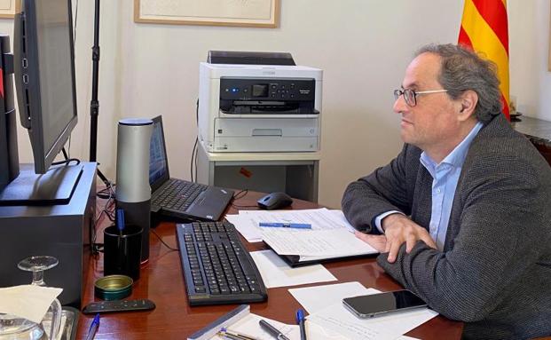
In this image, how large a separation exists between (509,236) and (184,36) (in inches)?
85.2

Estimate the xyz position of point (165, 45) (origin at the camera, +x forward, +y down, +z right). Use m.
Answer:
(3.03, -0.62, -0.55)

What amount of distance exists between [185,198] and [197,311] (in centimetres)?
74

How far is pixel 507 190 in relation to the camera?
1320 millimetres

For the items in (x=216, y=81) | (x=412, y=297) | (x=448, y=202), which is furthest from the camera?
(x=216, y=81)

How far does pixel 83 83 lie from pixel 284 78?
3.59 ft

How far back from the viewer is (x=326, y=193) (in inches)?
134

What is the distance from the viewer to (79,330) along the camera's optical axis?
1035mm

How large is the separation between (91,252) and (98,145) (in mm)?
1777

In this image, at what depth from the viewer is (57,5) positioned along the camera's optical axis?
1.39m

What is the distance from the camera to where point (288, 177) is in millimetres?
3010

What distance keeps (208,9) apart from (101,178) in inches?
54.3

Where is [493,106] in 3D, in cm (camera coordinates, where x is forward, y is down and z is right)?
(157, -16, 56)

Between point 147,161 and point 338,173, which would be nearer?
point 147,161

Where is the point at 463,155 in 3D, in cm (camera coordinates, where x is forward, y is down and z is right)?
(158, -4, 49)

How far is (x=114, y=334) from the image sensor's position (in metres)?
1.03

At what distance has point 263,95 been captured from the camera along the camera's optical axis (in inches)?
97.4

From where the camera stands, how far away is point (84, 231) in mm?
1130

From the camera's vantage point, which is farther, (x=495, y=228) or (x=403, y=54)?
(x=403, y=54)

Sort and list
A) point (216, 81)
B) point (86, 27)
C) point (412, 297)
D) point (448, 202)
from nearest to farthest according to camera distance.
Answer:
point (412, 297) < point (448, 202) < point (216, 81) < point (86, 27)

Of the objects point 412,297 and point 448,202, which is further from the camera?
point 448,202

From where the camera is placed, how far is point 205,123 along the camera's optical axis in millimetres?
2545

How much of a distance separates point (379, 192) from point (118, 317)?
1.01 m
